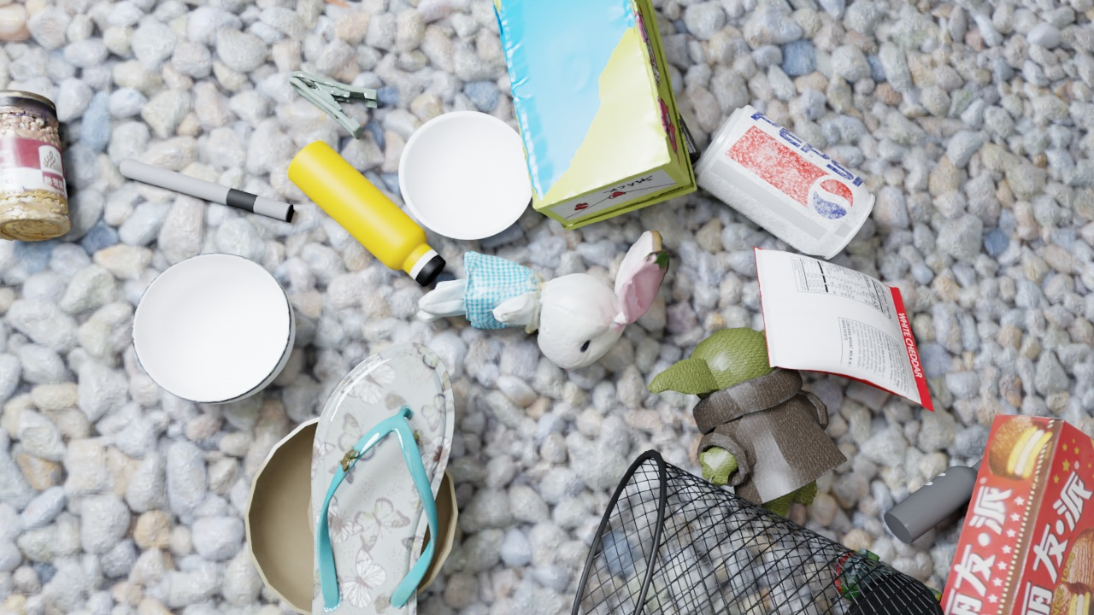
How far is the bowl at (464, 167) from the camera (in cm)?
65.8
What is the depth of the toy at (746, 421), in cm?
62.6
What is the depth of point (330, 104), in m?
0.659
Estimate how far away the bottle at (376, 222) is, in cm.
64.3
